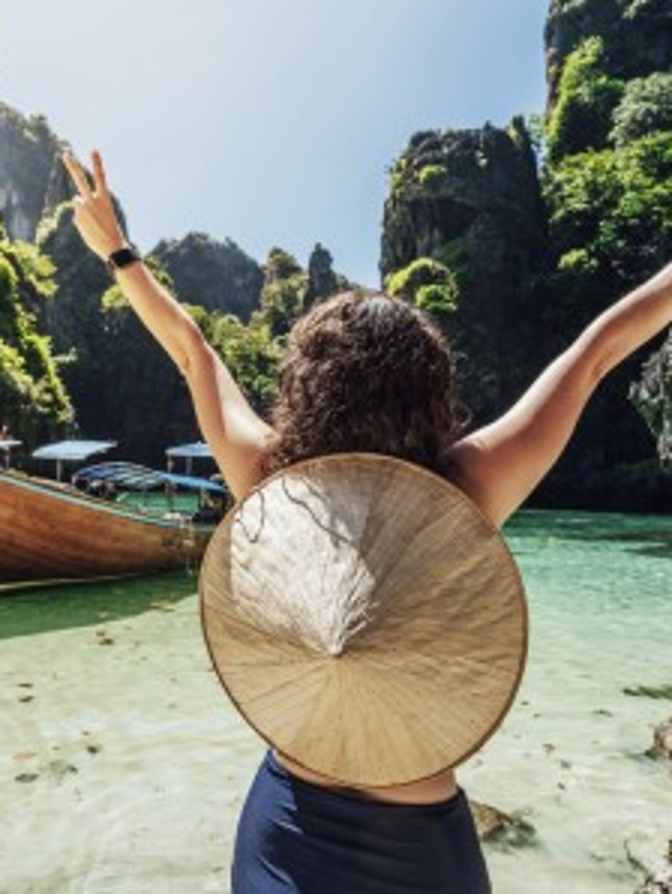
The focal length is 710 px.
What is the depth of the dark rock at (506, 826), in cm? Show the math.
Edges: (474, 818), (536, 839)
Actual size ≈ 27.3 cm
Size in pixels = √((536 - 474)² + (839 - 818)²) = 65 px
Depth = focal length × actual size / size in pixels = 710 × 27.3 / 65 = 298.2 cm
